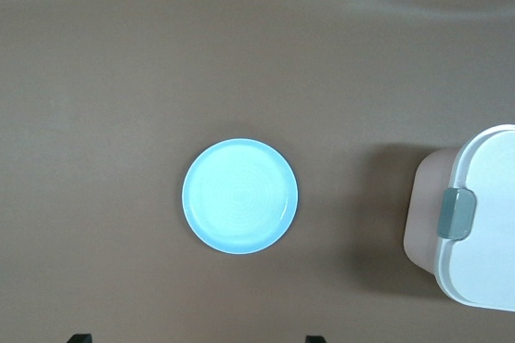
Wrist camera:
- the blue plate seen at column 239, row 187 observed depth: 0.59 m
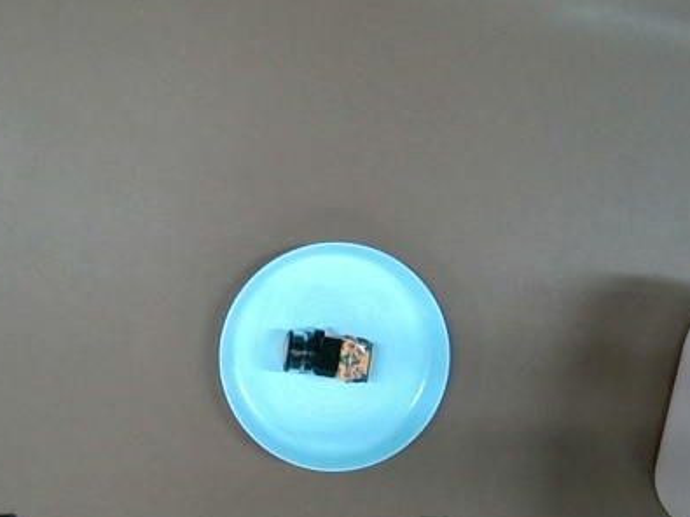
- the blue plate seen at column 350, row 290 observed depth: 0.56 m
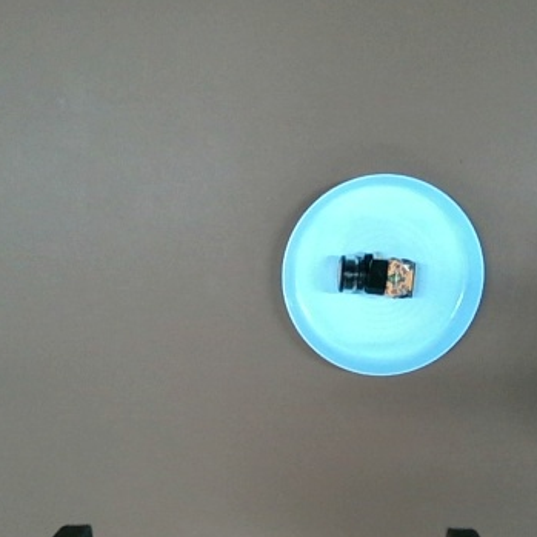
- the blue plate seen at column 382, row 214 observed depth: 0.55 m
